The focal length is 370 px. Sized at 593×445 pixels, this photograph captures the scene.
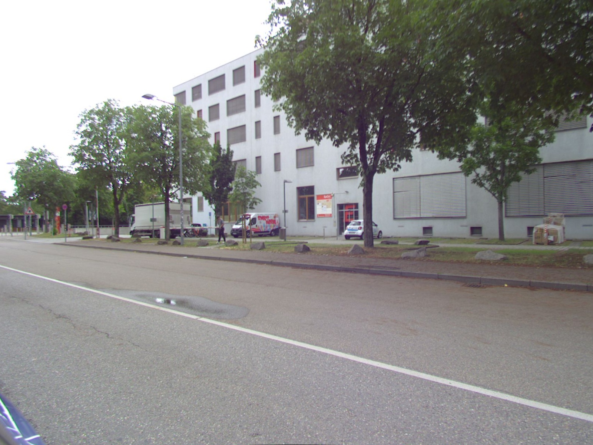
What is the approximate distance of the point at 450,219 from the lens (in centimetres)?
2828

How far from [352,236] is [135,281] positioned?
20144mm

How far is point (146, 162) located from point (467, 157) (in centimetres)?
2106

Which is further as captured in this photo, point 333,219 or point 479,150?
point 333,219

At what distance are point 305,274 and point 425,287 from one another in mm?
3734

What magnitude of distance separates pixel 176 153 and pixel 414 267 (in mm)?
18353

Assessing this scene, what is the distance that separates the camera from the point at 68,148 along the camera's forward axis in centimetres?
2845

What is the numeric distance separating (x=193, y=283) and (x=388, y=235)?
950 inches

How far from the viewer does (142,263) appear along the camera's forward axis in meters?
15.3

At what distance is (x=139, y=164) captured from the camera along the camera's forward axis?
24.1 meters

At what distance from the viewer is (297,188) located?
3807 cm

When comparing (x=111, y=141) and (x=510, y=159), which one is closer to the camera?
(x=510, y=159)

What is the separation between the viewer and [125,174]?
30.1 meters

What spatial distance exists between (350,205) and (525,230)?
16.2 m

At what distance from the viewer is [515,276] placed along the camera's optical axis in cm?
880

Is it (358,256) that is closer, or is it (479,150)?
(358,256)

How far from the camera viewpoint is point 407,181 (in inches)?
1205

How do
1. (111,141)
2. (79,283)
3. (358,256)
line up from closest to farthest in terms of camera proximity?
(79,283) < (358,256) < (111,141)

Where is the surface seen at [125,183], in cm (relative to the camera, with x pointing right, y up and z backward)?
(-1376, 307, -2966)

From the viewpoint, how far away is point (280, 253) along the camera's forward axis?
16698 mm

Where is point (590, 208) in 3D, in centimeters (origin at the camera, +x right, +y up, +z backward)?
(1830, 87, -2303)

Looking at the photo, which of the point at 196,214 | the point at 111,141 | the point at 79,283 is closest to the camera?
the point at 79,283

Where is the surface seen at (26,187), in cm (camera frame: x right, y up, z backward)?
(-2978, 377, -4071)
